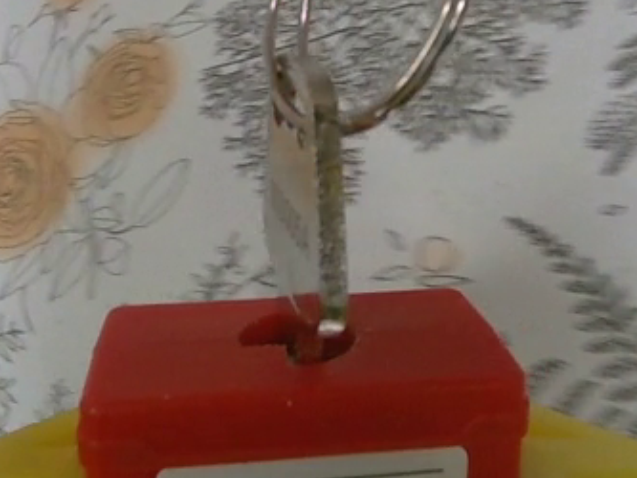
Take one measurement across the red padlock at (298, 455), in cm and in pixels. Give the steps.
Physical size ≈ 3.7 cm
Opposite edges: (81, 455), (519, 455)
Size in the image = 519 - 81 = 438 px
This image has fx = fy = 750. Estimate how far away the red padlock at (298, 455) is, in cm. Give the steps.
Distance from the camera = focal length * physical size / size in the image = 750 * 3.7 / 438 = 6.3 cm
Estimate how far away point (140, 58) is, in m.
0.189
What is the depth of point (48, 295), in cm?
18.7
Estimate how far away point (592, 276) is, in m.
0.133
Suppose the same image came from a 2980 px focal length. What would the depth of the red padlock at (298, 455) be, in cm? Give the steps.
Distance from the camera = focal length * physical size / size in the image = 2980 * 3.7 / 438 = 25.2 cm
